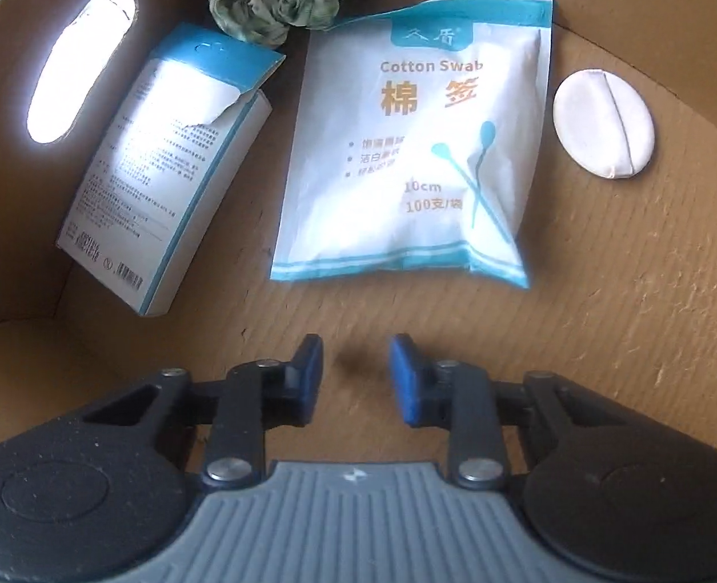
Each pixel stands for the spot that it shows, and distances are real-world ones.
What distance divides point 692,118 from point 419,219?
0.150 meters

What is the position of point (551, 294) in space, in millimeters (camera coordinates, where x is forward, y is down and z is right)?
(163, 2, 79)

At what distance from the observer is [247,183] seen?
176mm

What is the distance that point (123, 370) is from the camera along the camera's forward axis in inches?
7.20

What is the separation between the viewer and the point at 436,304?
0.552 feet

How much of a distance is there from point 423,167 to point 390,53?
0.055m

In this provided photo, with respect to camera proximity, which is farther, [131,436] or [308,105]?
[308,105]

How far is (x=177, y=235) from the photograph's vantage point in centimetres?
15.7

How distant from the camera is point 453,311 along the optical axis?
6.59 inches

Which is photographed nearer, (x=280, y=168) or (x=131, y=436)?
(x=131, y=436)

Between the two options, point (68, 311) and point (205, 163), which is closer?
point (205, 163)

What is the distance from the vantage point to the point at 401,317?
170mm

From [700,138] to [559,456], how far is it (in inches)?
7.21

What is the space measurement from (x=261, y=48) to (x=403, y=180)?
0.083m

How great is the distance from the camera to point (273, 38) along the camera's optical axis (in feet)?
0.516

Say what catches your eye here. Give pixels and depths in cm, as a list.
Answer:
- white oval puff (604,123): 14.9 cm
- open cardboard box (635,296): 15.8 cm
- white-and-blue carton (166,164): 15.5 cm
- white-and-blue cotton swab bag (418,146): 15.4 cm

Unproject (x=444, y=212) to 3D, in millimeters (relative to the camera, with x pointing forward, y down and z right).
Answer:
(149, -28, 31)

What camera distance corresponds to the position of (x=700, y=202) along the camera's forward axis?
150 millimetres
